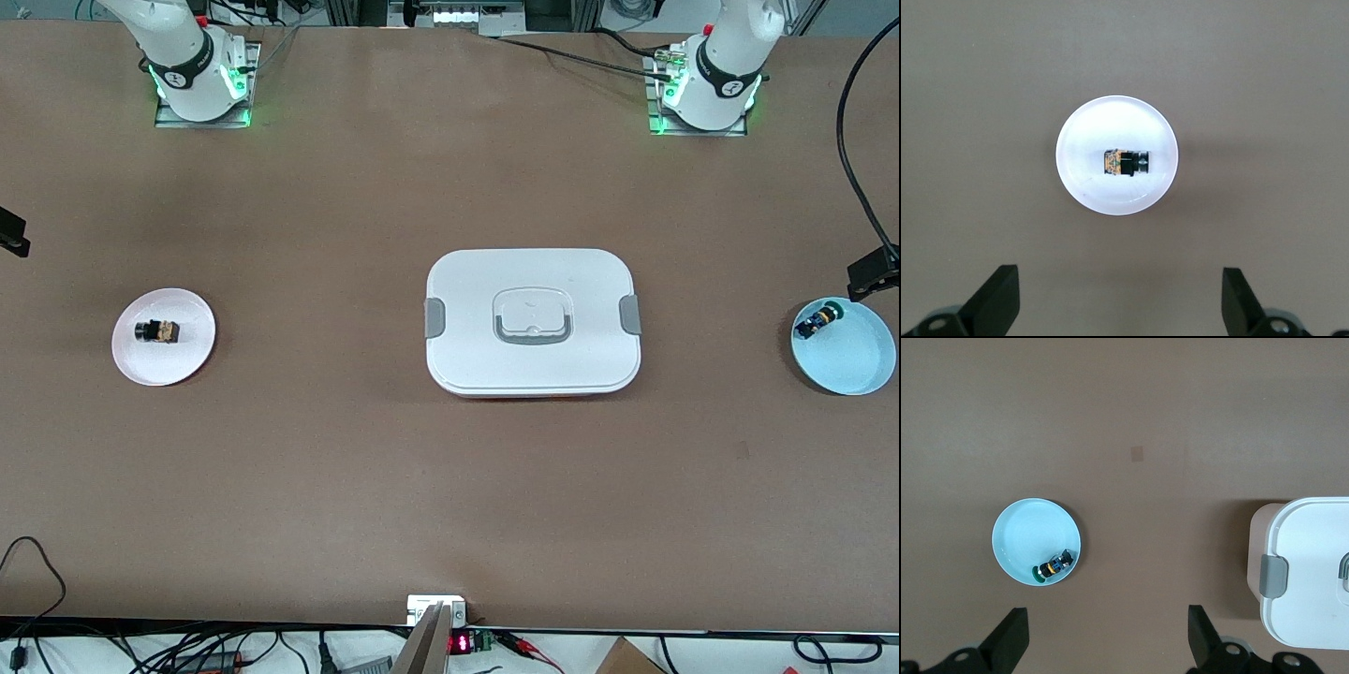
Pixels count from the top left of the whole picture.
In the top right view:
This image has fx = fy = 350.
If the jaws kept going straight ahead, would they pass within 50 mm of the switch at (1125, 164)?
yep
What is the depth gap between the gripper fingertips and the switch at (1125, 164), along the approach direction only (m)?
around 0.356 m
